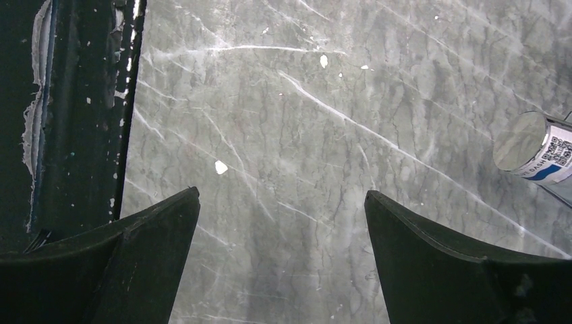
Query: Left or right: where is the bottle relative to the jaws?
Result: Right.
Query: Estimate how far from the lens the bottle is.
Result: Around 14.1 centimetres.
